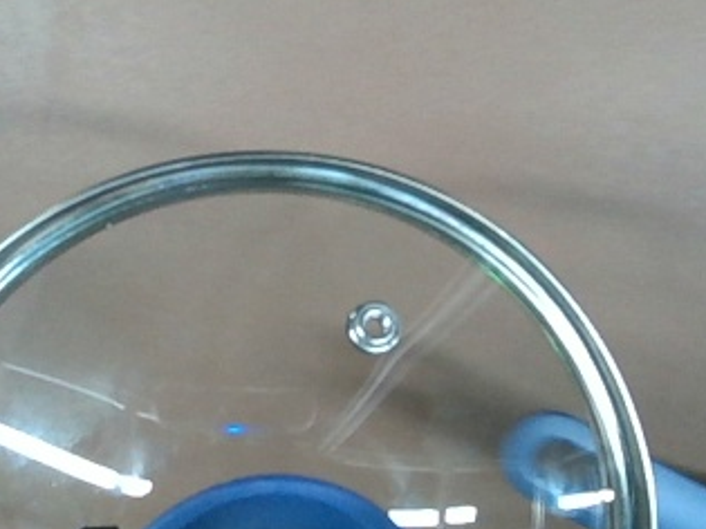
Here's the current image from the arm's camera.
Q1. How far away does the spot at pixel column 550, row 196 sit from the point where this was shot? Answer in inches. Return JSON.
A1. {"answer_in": 13.8}

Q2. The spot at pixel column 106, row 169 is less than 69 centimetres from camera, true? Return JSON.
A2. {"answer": true}

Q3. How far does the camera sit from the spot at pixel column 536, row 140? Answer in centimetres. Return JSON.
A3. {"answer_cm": 34.6}

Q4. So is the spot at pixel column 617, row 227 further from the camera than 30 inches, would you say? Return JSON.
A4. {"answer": false}

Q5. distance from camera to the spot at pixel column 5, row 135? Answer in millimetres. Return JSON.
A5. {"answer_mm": 345}

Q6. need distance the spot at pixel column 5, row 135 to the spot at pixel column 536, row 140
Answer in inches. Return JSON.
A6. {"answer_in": 8.4}

